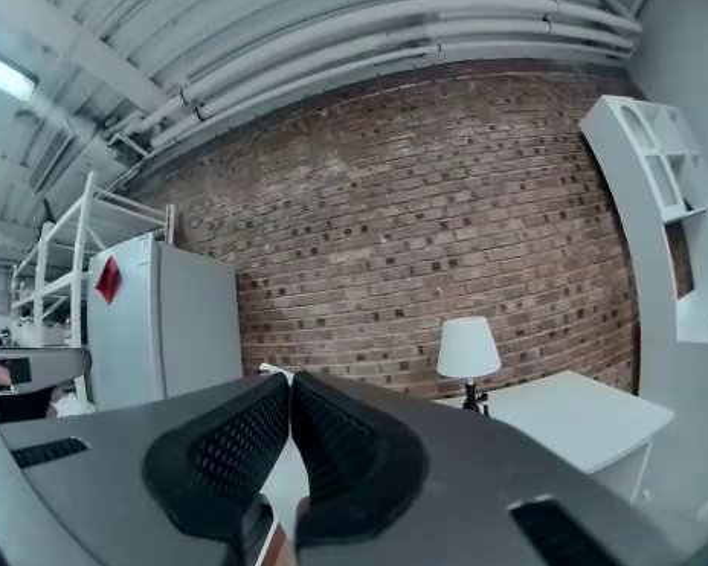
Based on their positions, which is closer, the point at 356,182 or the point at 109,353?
the point at 109,353

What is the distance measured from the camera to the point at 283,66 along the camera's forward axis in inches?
35.32

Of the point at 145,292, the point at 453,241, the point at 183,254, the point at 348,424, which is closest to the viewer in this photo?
the point at 348,424

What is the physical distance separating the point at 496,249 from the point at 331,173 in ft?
2.843

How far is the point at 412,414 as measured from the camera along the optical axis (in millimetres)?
77

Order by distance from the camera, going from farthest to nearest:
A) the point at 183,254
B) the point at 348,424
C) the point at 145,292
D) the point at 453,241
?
1. the point at 453,241
2. the point at 183,254
3. the point at 145,292
4. the point at 348,424

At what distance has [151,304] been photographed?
550 mm

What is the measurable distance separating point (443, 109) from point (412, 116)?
182mm

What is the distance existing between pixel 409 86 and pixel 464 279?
111.8cm

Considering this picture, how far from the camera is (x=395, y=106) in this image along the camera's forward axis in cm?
109.1

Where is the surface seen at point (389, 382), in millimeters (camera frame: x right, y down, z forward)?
(168, 438, 1020)

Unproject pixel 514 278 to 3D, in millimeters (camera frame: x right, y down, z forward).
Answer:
(726, -6, 986)

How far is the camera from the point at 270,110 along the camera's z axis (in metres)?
1.180

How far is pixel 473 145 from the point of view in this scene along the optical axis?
103.4 centimetres

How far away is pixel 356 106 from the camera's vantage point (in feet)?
3.664

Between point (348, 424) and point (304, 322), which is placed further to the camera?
point (304, 322)

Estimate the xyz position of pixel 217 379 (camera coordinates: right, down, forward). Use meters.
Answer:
(-0.552, 0.424, 0.837)

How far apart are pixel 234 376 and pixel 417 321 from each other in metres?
0.866

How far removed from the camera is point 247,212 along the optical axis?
114.8 cm

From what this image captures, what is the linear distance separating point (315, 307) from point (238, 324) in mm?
432

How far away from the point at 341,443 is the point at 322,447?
1.6cm

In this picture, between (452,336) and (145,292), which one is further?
(452,336)

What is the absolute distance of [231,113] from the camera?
3.358ft
